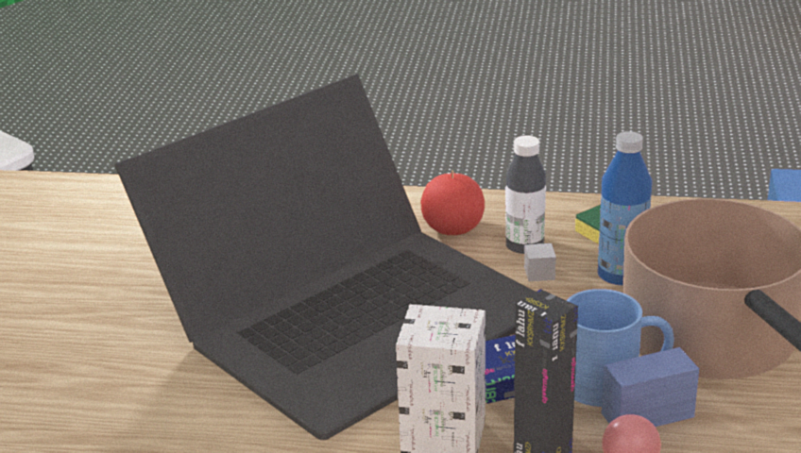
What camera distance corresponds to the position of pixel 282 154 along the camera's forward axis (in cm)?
159.6

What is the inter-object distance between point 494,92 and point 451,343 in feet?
8.399

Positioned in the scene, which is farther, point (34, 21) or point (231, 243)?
point (34, 21)

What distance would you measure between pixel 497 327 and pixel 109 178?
67.2cm

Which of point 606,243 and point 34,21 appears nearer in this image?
point 606,243

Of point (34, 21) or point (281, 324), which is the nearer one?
point (281, 324)

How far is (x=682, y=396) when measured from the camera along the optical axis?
4.404 ft

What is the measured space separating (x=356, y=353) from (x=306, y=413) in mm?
117

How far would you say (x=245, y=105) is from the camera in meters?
3.727

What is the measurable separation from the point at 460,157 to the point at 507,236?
174.9cm

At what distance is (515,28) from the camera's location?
417.3 cm

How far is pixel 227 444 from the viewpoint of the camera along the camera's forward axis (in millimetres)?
1348

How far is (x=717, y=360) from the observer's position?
55.33 inches

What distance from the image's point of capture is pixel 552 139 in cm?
347.5

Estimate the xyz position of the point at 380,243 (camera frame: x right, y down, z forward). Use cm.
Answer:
(-2.6, 2.2, 165.5)

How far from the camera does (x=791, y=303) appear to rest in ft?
4.582

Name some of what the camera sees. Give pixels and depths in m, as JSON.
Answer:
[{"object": "block", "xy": [539, 262], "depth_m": 1.589}]

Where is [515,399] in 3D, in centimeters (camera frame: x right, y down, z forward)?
(11.0, 16.7, 126.7)
